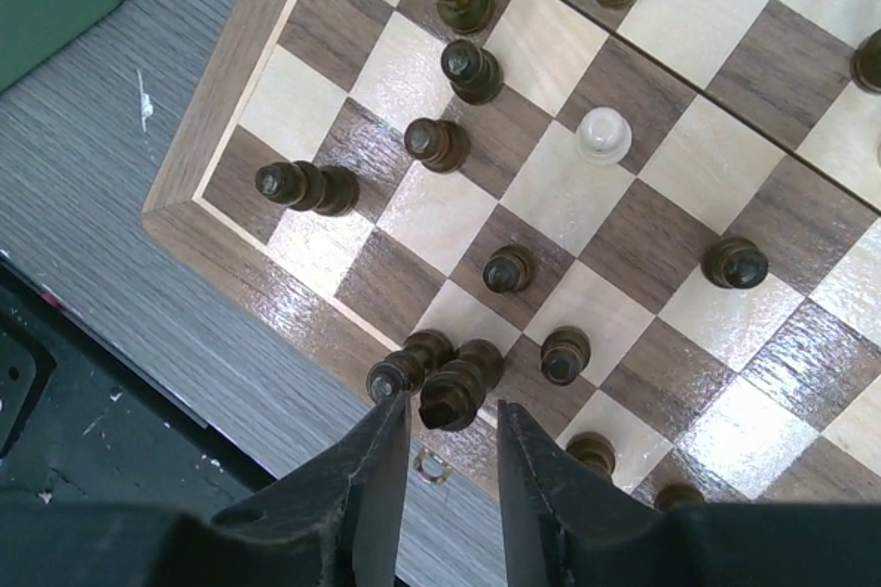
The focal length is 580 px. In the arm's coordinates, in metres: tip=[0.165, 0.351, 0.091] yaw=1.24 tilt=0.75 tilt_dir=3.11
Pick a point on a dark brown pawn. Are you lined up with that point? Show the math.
Dark brown pawn: pixel (474, 70)
Spot straight below the gripper: (450, 414)
Error right in the picture ≈ 0.000 m
Error up in the picture ≈ 0.089 m
Picture right, in the arm's axes = (cos(yaw), sin(yaw)) = (cos(1.24), sin(1.24)) = (0.325, 0.946)
Picture up, in the arm's axes = (-sin(yaw), cos(yaw)) = (-0.946, 0.325)
Move = error right · picture right + error up · picture up = 0.000 · (0.325, 0.946) + 0.089 · (-0.946, 0.325) = (-0.084, 0.029) m
New position = tip + move = (0.165, 0.351) + (-0.084, 0.029) = (0.081, 0.380) m
Distance to move = √((-0.084)² + 0.029²) = 0.089 m
Lined up (within 0.02 m)? 0.089 ≥ 0.02, so no
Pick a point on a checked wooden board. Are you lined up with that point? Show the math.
Checked wooden board: pixel (780, 390)
Spot straight below the gripper: (450, 414)
Error right in the picture ≈ 0.089 m
Error up in the picture ≈ 0.001 m
Picture right, in the arm's axes = (cos(yaw), sin(yaw)) = (cos(1.24), sin(1.24)) = (0.325, 0.946)
Picture up, in the arm's axes = (-sin(yaw), cos(yaw)) = (-0.946, 0.325)
Move = error right · picture right + error up · picture up = 0.089 · (0.325, 0.946) + 0.001 · (-0.946, 0.325) = (0.028, 0.085) m
New position = tip + move = (0.165, 0.351) + (0.028, 0.085) = (0.193, 0.436) m
Distance to move = √(0.028² + 0.085²) = 0.089 m
Lined up (within 0.02 m)? 0.089 ≥ 0.02, so no
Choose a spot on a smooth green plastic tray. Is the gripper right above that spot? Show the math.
Smooth green plastic tray: pixel (28, 21)
Spot straight below the gripper: (450, 414)
Error right in the picture ≈ -0.174 m
Error up in the picture ≈ 0.123 m
Picture right, in the arm's axes = (cos(yaw), sin(yaw)) = (cos(1.24), sin(1.24)) = (0.325, 0.946)
Picture up, in the arm's axes = (-sin(yaw), cos(yaw)) = (-0.946, 0.325)
Move = error right · picture right + error up · picture up = -0.174 · (0.325, 0.946) + 0.123 · (-0.946, 0.325) = (-0.173, -0.125) m
New position = tip + move = (0.165, 0.351) + (-0.173, -0.125) = (-0.008, 0.226) m
Distance to move = √((-0.173)² + (-0.125)²) = 0.213 m
Lined up (within 0.02 m)? 0.213 ≥ 0.02, so no
